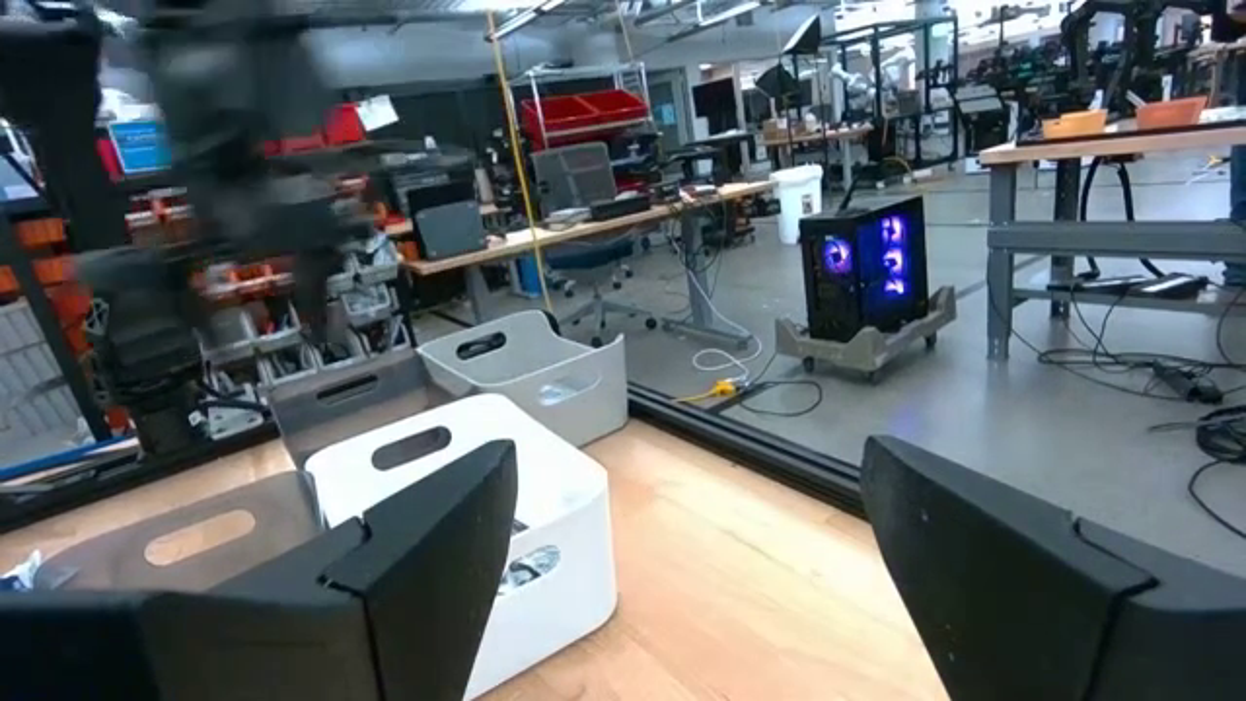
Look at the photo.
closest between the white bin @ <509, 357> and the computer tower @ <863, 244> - the white bin
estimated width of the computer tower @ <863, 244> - 0.53 metres
